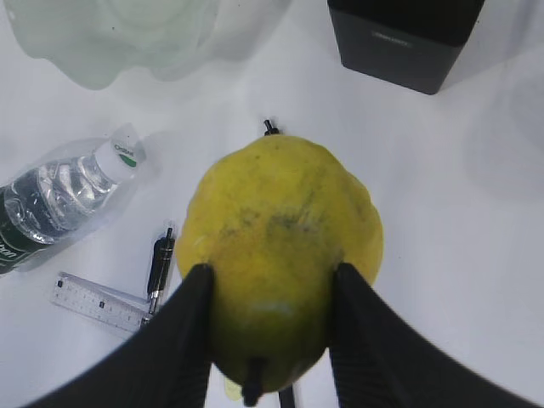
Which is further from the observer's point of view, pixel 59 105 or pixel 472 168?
pixel 59 105

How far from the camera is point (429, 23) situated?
0.697 feet

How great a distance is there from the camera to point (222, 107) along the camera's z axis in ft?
1.144

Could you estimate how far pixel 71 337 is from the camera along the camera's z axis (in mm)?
378

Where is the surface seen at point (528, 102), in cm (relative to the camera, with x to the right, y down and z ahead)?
(17.5, -5.9, 29.0)

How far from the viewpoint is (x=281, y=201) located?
11.7 cm

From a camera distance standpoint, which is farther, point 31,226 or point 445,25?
point 31,226

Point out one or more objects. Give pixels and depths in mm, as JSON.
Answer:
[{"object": "yellow fruit", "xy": [281, 255], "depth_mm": 106}]

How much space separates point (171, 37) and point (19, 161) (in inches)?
7.44

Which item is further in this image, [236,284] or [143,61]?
[143,61]

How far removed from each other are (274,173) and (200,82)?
0.837ft

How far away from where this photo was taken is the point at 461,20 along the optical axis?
0.683 ft

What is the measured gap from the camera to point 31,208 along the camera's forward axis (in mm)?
333

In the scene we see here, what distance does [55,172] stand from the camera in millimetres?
346

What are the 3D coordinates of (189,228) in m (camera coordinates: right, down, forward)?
(-0.026, 0.013, 0.130)

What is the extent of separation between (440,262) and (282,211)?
0.734 feet

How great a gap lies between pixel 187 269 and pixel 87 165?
0.810ft

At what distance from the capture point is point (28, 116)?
399 mm
